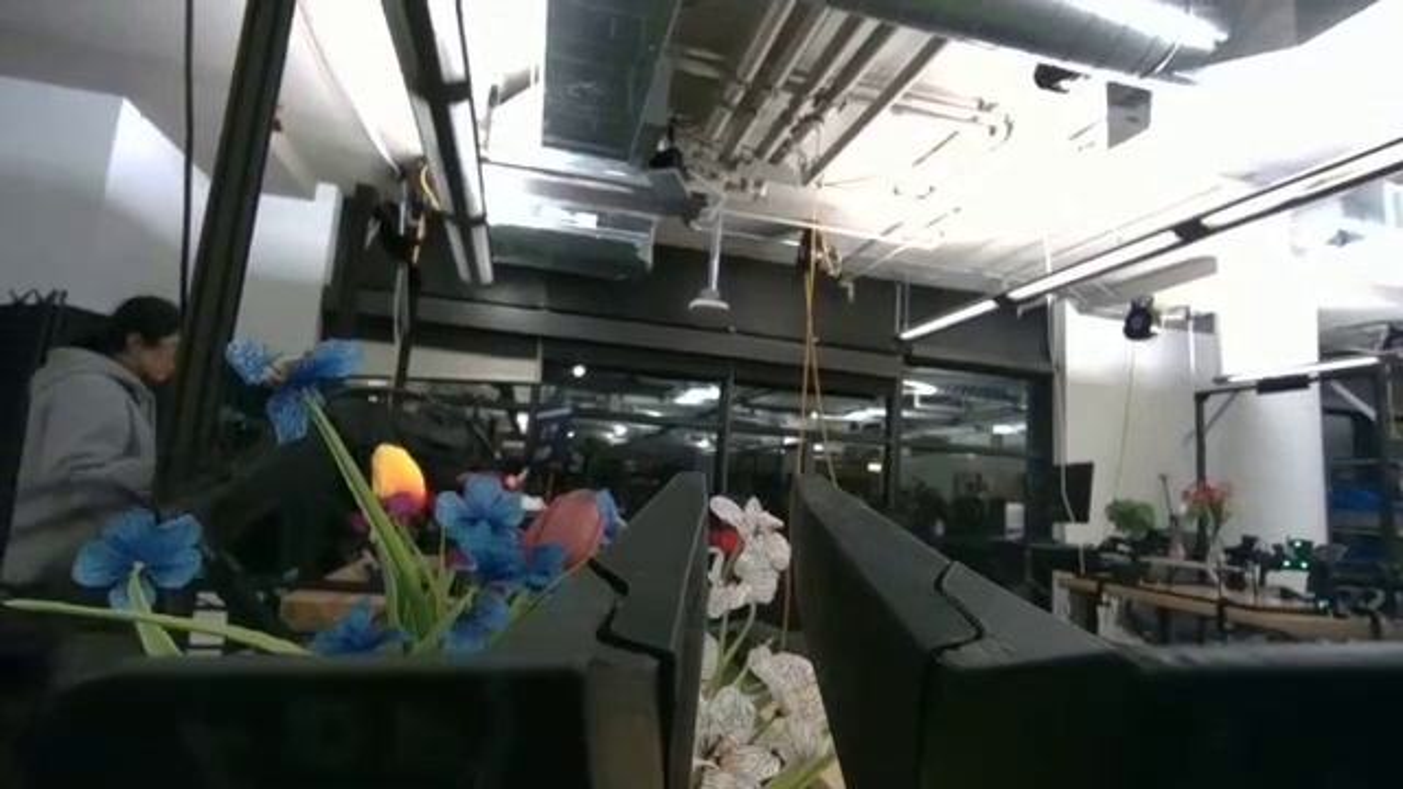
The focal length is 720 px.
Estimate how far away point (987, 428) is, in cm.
507.7
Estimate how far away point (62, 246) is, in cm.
288.9
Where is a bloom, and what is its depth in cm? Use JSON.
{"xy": [143, 546], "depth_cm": 25.3}
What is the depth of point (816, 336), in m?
5.09
